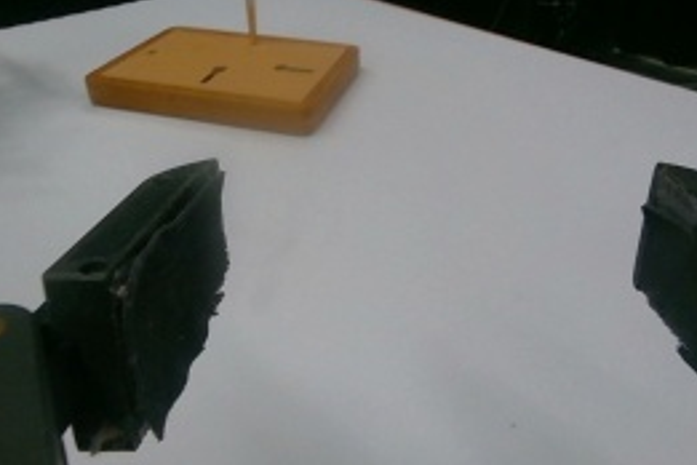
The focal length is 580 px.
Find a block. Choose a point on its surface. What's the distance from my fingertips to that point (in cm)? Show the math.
Where the fingertips would meet: at (418, 204), depth ≈ 11.2 cm
Block: at (249, 81), depth ≈ 40.2 cm
Ahead = object depth - fingertip depth = 40.2 - 11.2 = 29.0 cm
Right of the fingertips ≈ -9.4 cm
Down from the fingertips ≈ -6.8 cm
Straight-line distance = √(ahead² + right² + down²) = √(29.0² + (-9.4)² + (-6.8)²) = 31.2 cm
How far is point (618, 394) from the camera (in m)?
0.218
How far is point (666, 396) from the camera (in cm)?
21.7
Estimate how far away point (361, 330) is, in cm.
24.2
